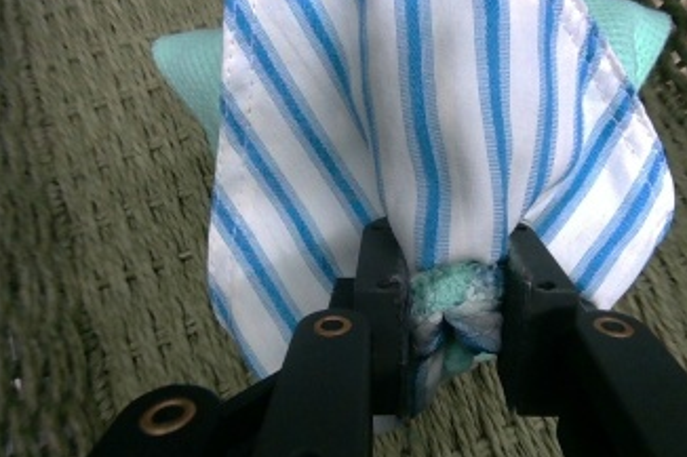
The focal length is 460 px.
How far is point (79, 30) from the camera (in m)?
0.198
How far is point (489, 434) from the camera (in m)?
0.161
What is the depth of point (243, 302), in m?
0.108
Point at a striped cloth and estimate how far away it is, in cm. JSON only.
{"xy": [430, 104], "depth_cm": 8.3}
